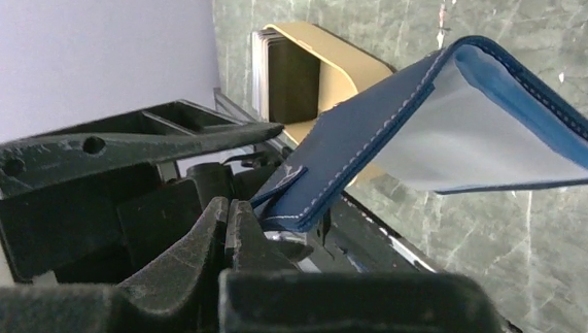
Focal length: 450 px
How much distance separates the camera from pixel x=553, y=234?
0.262 metres
How much distance separates the camera from pixel x=571, y=70?
0.230 metres
How much distance separates the camera from pixel x=291, y=188?
0.157 metres
How much distance separates the camera from pixel x=319, y=91?
0.451 metres
How much distance separates the camera from pixel x=176, y=25?
0.712 metres
How much distance separates the camera from pixel x=130, y=238?
0.217 metres
